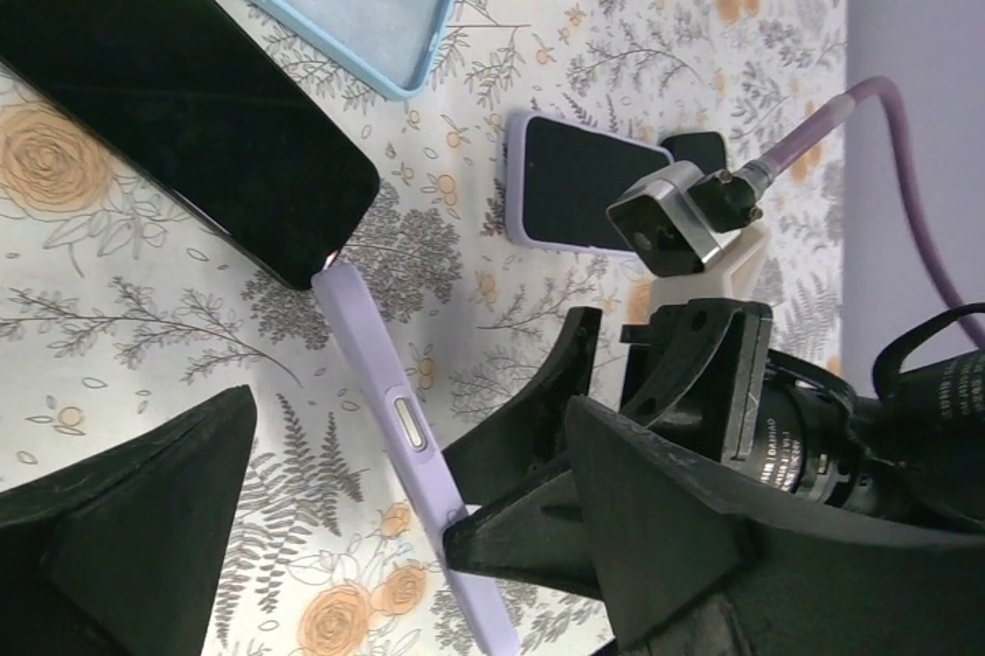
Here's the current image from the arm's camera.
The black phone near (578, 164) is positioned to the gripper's right.
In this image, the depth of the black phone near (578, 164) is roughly thirty-five centimetres.
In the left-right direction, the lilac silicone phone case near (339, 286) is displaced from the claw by two centimetres left.
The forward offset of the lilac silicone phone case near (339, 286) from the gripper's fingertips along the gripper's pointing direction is four centimetres.
